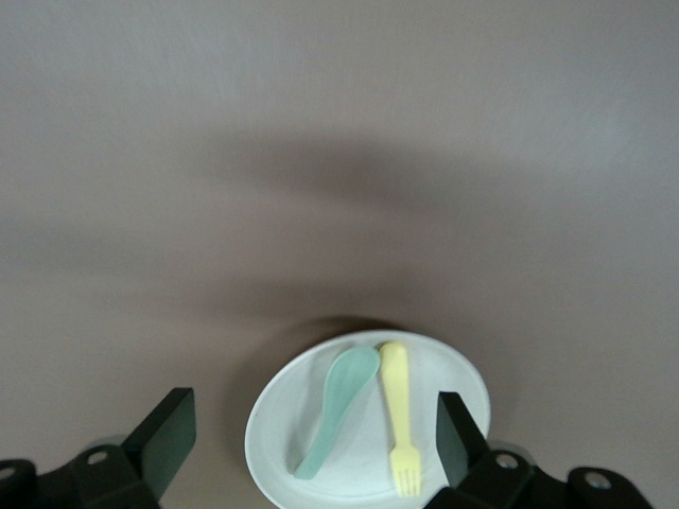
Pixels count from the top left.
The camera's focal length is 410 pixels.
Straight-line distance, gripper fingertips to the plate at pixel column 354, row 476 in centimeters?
24.9 centimeters
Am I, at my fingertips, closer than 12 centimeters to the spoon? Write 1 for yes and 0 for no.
0
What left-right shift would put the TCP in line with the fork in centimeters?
Right: 6.8 centimeters
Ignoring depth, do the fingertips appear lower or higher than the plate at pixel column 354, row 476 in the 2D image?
Higher
